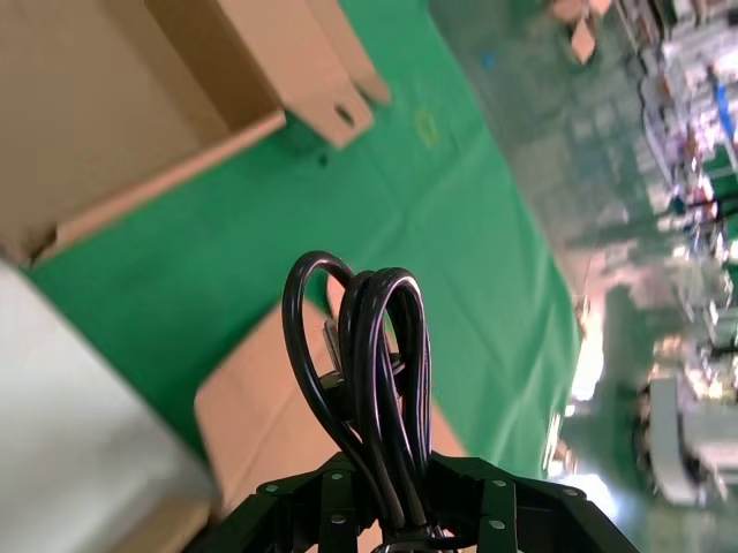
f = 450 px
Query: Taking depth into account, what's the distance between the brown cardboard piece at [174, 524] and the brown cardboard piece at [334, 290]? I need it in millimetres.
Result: 204 mm
